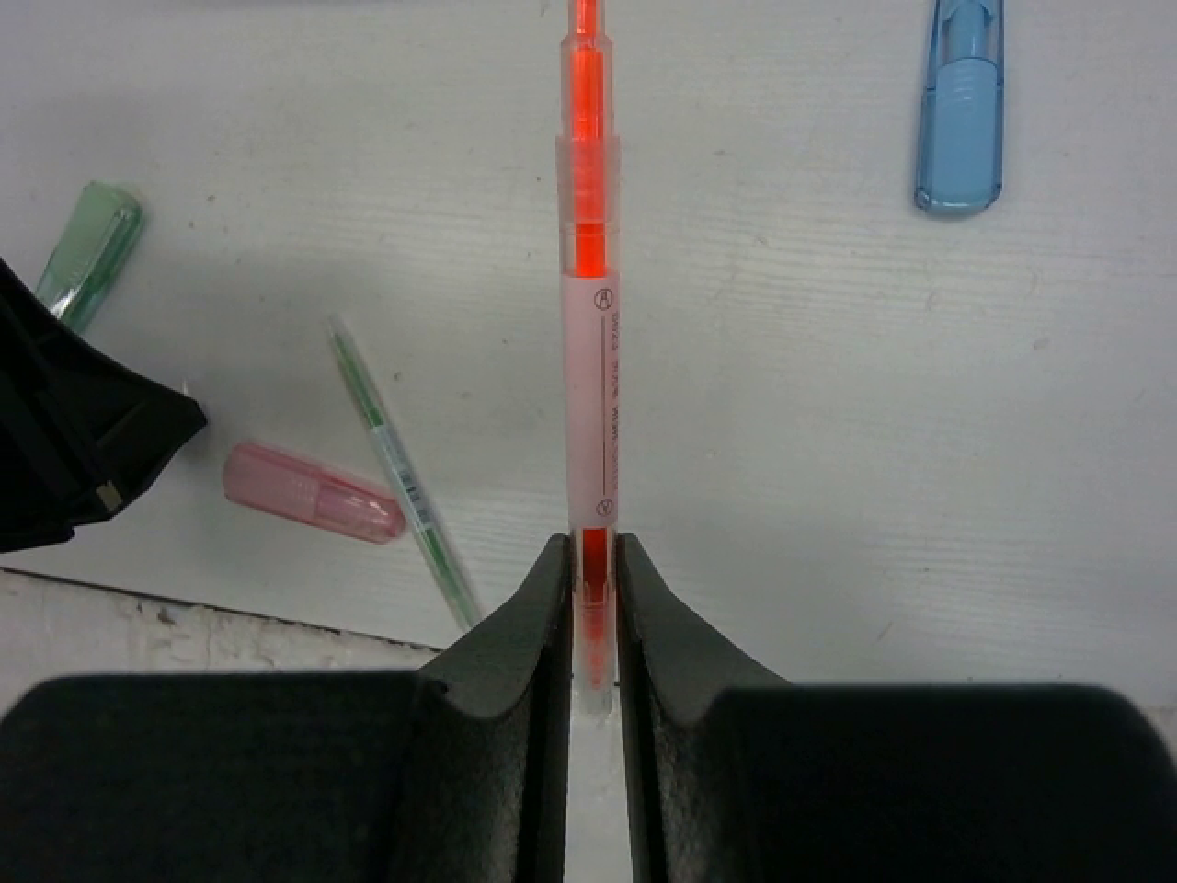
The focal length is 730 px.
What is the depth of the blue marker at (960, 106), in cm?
23.7
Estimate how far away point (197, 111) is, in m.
0.32
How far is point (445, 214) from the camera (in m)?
0.30
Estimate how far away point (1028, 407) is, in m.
0.25
